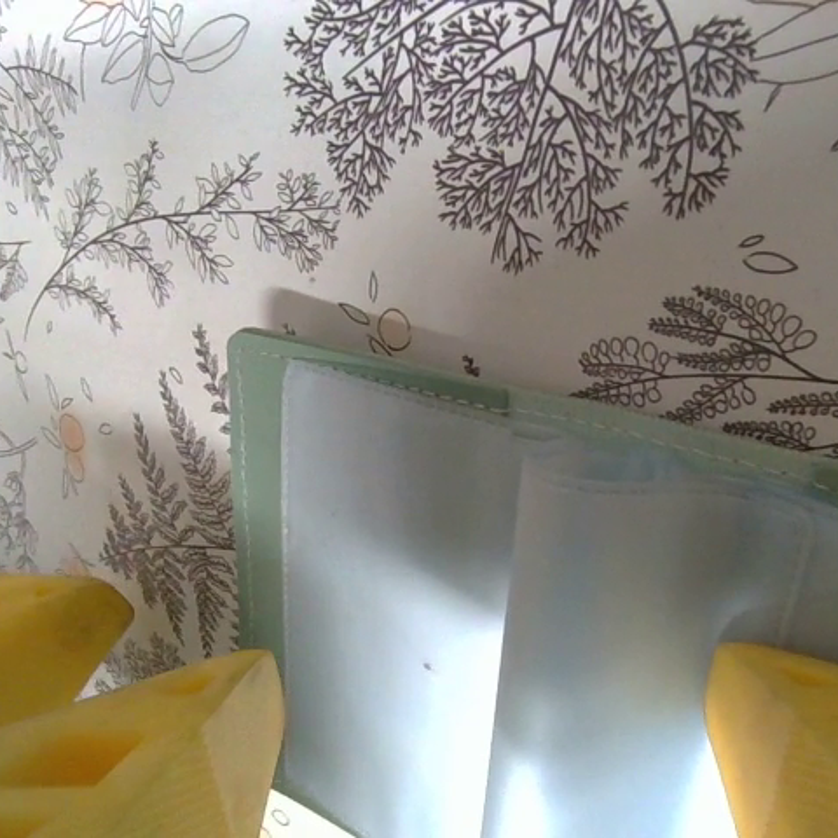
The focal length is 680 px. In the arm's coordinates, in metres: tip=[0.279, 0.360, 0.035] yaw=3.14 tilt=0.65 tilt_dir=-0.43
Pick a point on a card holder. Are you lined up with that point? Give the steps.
Card holder: at (496, 592)
Where the gripper would land if lowered straight down: (537, 645)
Error right in the image ≈ -0.008 m
Error up in the image ≈ 0.006 m
Image right, in the arm's axes = (cos(yaw), sin(yaw)) = (cos(3.14), sin(3.14)) = (-1.000, 0.002)
Image up, in the arm's axes = (-sin(yaw), cos(yaw)) = (-0.002, -1.000)
Move = error right × image right + error up × image up = -0.008 × (-1.000, 0.002) + 0.006 × (-0.002, -1.000) = (0.008, -0.006) m
Goal = tip + move = (0.279, 0.360) + (0.008, -0.006) = (0.287, 0.354) m
Length of the move = √(0.008² + (-0.006)²) = 0.010 m
Lined up (within 0.02 m)? 0.010 < 0.02, so yes
